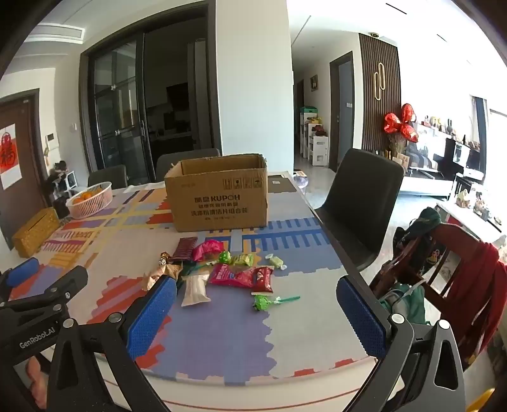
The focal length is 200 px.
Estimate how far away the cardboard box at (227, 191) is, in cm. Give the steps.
Physical size ≈ 23.0 cm
Opposite edges: (167, 196), (267, 189)
Size in pixels = √((267 - 167)² + (196 - 189)²) = 100 px
Depth = focal length · physical size / size in pixels = 200 · 23.0 / 100 = 46.0 cm
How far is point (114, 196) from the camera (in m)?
0.768
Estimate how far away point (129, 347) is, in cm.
5.1
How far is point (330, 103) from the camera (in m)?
2.992
